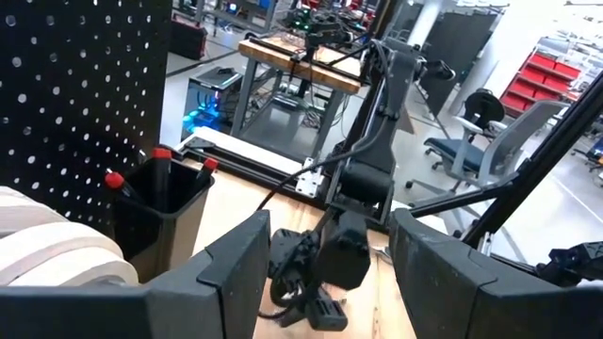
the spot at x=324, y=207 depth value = 30.1 inches
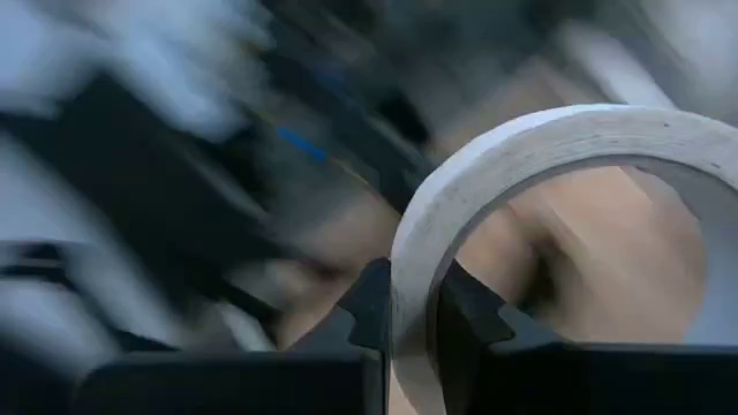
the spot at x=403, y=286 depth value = 3.6 inches
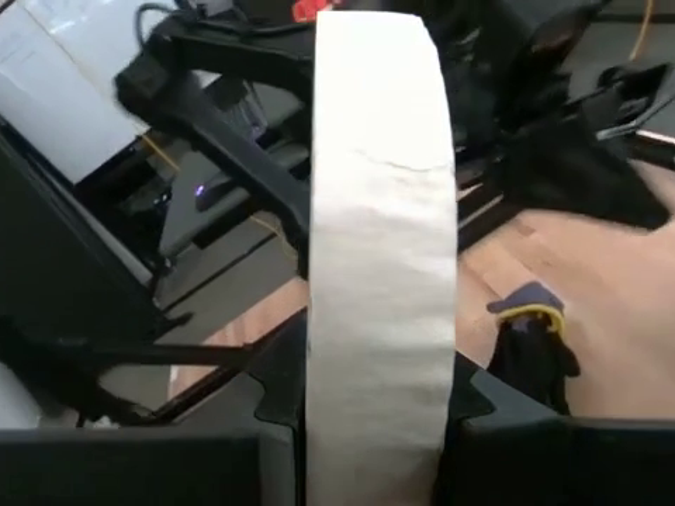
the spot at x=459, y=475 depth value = 2.4 inches
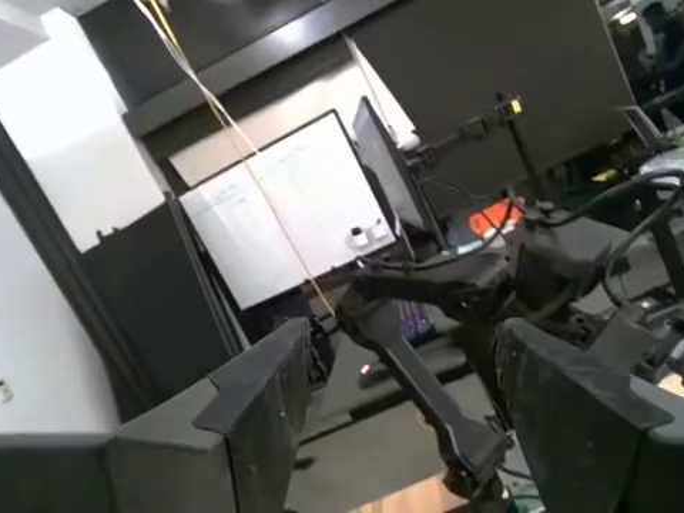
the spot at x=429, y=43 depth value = 126.4 inches
